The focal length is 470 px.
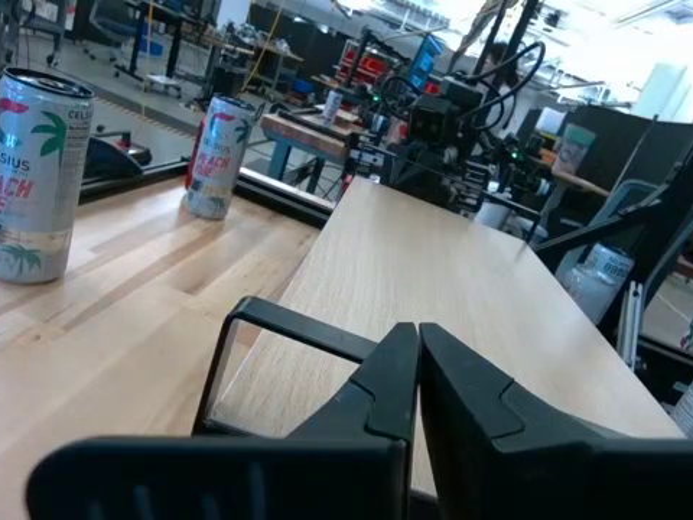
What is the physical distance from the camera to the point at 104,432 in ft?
0.920

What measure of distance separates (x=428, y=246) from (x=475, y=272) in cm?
4.5

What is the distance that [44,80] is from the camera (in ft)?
1.138

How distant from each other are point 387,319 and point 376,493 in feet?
0.673

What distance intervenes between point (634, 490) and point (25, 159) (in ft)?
1.332

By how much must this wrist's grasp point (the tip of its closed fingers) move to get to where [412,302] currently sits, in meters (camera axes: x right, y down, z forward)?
(0.021, 0.005, 0.164)

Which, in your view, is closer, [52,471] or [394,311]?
[52,471]

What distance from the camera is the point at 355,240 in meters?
0.341

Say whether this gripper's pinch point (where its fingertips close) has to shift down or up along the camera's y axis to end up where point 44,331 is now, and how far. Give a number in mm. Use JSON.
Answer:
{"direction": "down", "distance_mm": 30}

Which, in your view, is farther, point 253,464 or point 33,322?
point 33,322

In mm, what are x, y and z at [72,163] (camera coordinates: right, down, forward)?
(-209, -74, 372)

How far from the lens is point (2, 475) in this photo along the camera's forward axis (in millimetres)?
241

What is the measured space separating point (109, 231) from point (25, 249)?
0.418 feet

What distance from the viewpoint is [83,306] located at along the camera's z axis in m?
0.378

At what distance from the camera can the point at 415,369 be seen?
0.260 ft

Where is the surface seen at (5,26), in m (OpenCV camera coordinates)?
(-2.088, -1.432, 3.013)

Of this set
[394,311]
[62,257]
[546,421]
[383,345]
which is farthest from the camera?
[62,257]

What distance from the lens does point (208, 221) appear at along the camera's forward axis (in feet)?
2.010

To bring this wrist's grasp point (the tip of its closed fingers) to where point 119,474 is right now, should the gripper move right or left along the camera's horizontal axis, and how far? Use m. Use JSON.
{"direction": "left", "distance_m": 0.035}

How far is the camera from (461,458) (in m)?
0.068

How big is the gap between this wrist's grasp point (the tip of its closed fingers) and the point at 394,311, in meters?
0.145

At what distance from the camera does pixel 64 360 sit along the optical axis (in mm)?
322

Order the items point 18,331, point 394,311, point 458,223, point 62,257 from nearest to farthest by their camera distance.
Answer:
point 394,311
point 18,331
point 62,257
point 458,223

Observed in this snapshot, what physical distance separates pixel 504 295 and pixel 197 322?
0.838 feet

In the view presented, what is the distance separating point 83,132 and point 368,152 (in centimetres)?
31.6

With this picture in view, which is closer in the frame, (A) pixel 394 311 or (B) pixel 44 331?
(A) pixel 394 311

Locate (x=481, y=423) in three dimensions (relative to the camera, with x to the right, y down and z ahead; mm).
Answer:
(18, 22, 60)
